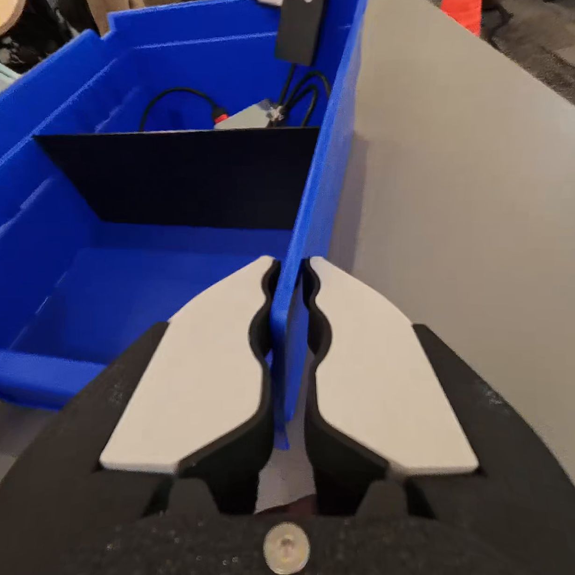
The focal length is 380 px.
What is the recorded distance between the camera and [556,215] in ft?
0.766

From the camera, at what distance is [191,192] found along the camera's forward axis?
0.250m

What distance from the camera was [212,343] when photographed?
0.088 m

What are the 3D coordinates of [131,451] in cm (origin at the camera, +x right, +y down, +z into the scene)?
(-2.7, 2.8, 6.5)

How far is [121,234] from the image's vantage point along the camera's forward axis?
0.284m

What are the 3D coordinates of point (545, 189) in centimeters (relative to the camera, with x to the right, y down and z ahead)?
(17.2, -6.5, 24.8)

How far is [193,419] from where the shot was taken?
70 mm

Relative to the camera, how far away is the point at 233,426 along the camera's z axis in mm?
69

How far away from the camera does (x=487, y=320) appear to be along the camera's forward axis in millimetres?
198

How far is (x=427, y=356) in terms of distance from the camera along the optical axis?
0.085 m

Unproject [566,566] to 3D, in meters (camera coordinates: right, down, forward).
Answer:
(0.038, 0.038, 0.051)

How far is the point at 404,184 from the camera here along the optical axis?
0.276m
